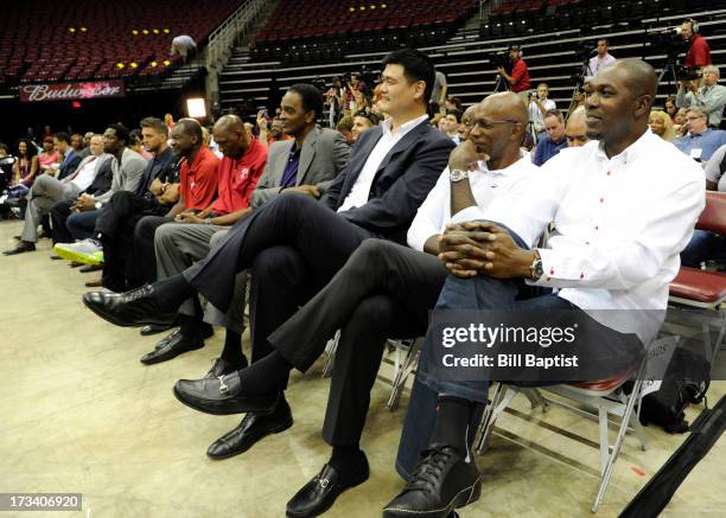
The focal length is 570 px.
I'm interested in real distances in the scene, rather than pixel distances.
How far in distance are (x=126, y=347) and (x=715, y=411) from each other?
2646 mm

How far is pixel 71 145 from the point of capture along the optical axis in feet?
25.2

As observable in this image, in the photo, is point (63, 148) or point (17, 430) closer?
point (17, 430)

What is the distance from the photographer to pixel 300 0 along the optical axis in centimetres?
1702

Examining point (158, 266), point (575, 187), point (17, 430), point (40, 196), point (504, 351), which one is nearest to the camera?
point (504, 351)

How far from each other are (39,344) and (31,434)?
3.67ft

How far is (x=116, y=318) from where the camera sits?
2143 mm

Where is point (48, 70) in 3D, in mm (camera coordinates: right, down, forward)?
(-7410, -4437, 13312)

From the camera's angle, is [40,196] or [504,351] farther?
[40,196]

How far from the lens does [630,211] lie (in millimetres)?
1601

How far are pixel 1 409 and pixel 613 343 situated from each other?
2372 millimetres

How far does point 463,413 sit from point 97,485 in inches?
47.6

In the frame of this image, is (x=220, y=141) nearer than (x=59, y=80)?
Yes

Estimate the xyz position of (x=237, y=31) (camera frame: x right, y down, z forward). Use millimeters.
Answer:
(-3559, -6478, 16094)

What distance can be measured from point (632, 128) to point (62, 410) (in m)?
2.36

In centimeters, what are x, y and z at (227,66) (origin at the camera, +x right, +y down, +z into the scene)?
(-357, -505, 1488)

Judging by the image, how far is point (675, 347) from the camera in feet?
6.18

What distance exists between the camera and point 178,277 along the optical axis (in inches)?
84.0

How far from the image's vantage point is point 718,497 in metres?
1.65

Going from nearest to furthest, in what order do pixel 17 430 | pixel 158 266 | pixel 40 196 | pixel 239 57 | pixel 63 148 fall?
pixel 17 430, pixel 158 266, pixel 40 196, pixel 63 148, pixel 239 57

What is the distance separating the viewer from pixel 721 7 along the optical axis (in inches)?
355

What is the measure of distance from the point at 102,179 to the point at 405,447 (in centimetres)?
459

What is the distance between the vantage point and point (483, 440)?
191 centimetres
